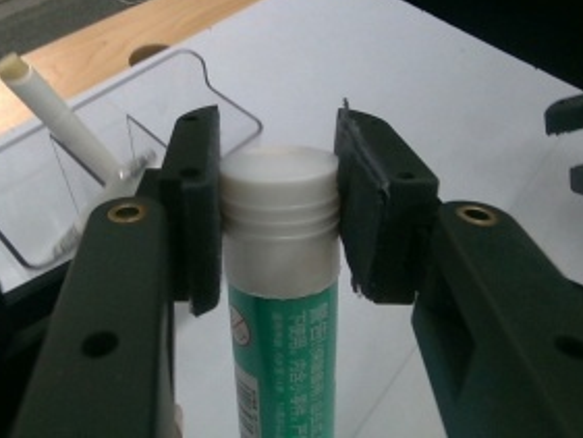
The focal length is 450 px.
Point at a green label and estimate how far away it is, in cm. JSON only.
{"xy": [281, 329], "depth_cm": 9.9}
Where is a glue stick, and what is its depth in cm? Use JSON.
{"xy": [279, 192], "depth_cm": 9.5}
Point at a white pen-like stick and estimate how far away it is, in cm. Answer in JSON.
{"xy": [25, 81], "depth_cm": 17.5}
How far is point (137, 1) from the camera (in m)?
1.571
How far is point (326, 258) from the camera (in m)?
0.101
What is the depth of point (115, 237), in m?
0.074
